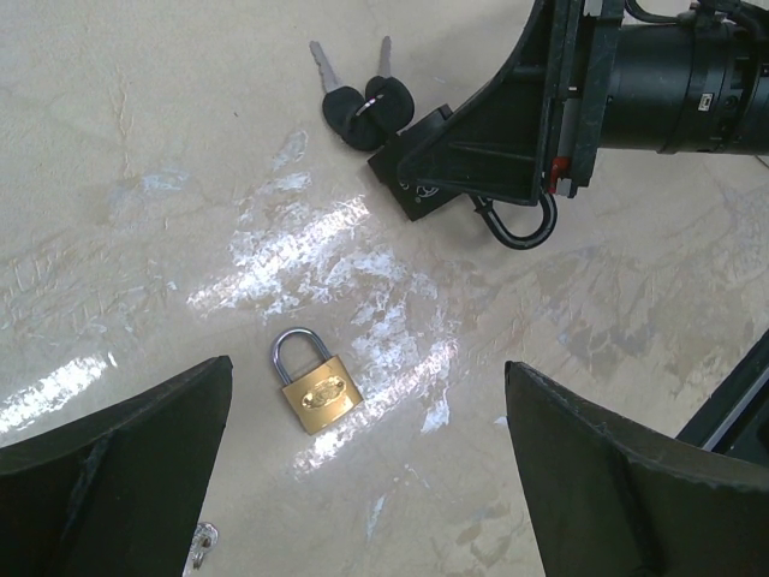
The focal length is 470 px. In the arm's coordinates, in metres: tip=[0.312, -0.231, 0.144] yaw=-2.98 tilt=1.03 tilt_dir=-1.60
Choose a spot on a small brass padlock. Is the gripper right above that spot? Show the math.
Small brass padlock: at (321, 396)
Where the gripper would land: (309, 368)
Error right in the picture ≈ 0.008 m
Error up in the picture ≈ -0.015 m
Picture right, in the arm's axes = (cos(yaw), sin(yaw)) = (cos(-2.98), sin(-2.98)) = (-0.987, -0.161)
Picture up, in the arm's axes = (-sin(yaw), cos(yaw)) = (0.161, -0.987)
Move = error right · picture right + error up · picture up = 0.008 · (-0.987, -0.161) + (-0.015) · (0.161, -0.987) = (-0.010, 0.014) m
Goal = tip + move = (0.312, -0.231) + (-0.010, 0.014) = (0.302, -0.217) m
Length of the move = √((-0.010)² + 0.014²) = 0.017 m
Lined up (within 0.02 m)? 0.017 < 0.02, so yes
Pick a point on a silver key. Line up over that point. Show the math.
Silver key: at (329, 78)
Where the gripper would land: (309, 368)
Error right in the picture ≈ 0.008 m
Error up in the picture ≈ 0.181 m
Picture right, in the arm's axes = (cos(yaw), sin(yaw)) = (cos(-2.98), sin(-2.98)) = (-0.987, -0.161)
Picture up, in the arm's axes = (-sin(yaw), cos(yaw)) = (0.161, -0.987)
Move = error right · picture right + error up · picture up = 0.008 · (-0.987, -0.161) + 0.181 · (0.161, -0.987) = (0.021, -0.180) m
Goal = tip + move = (0.312, -0.231) + (0.021, -0.180) = (0.333, -0.411) m
Length of the move = √(0.021² + (-0.180)²) = 0.181 m
Lined up before moving (within 0.02 m)? 0.181 ≥ 0.02, so no
